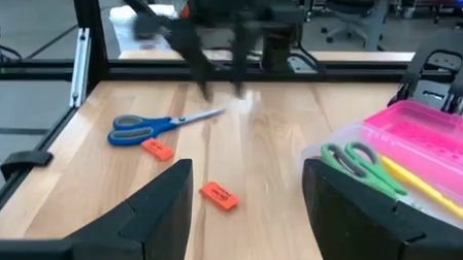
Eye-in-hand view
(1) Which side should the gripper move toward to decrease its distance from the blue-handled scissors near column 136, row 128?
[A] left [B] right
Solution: [A] left
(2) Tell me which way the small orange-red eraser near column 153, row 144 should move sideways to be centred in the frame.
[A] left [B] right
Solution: [B] right
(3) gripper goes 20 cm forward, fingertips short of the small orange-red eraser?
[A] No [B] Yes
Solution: [B] Yes
